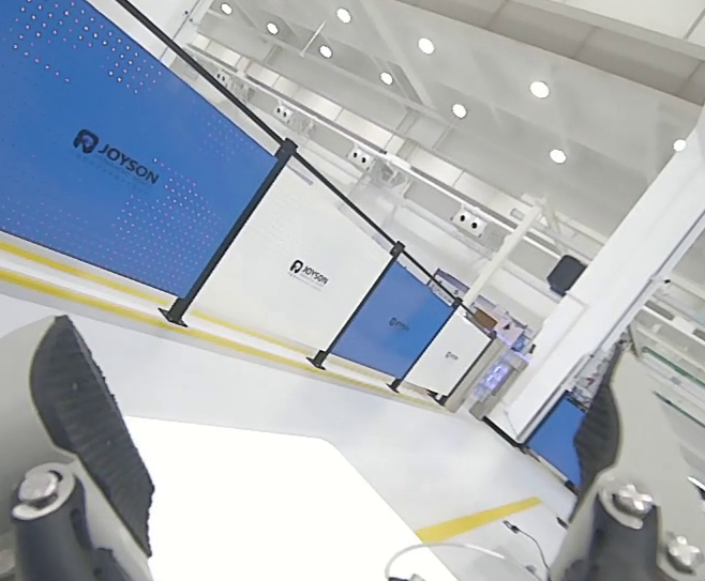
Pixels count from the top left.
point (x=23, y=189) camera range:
2.03 metres
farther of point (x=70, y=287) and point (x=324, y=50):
Point (x=324, y=50)
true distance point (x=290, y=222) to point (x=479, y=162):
4.21 metres
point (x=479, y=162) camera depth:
6.59 metres
